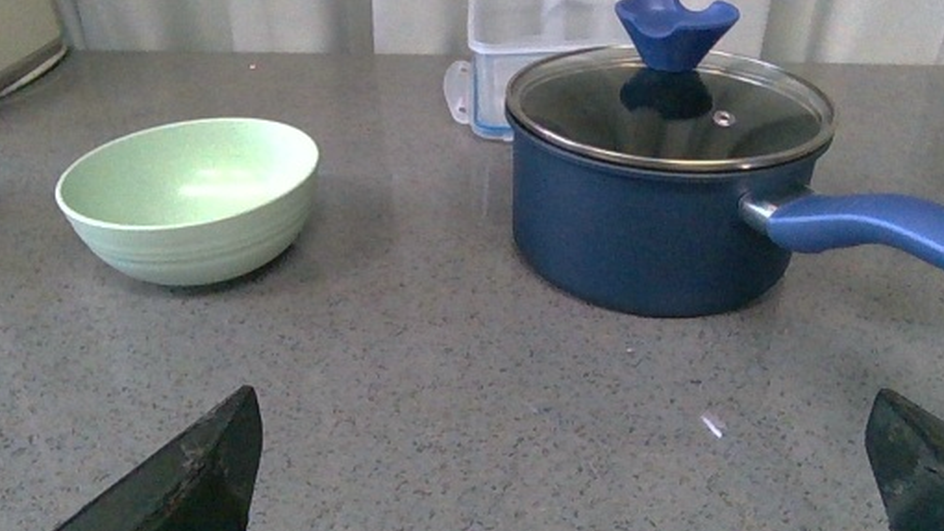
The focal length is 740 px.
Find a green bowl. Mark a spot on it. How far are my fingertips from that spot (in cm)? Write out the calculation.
Where the fingertips would meet: at (547, 407), depth ≈ 10.0 cm
Green bowl: at (182, 204), depth ≈ 44.9 cm
Ahead = object depth − fingertip depth = 44.9 − 10.0 = 34.9 cm
Right of the fingertips ≈ -19.5 cm
Down from the fingertips ≈ -4.5 cm
Total distance = √(ahead² + right² + down²) = √(34.9² + (-19.5)² + (-4.5)²) = 40.2 cm
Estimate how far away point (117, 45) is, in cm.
78.4
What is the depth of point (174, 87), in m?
0.676
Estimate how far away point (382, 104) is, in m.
0.636
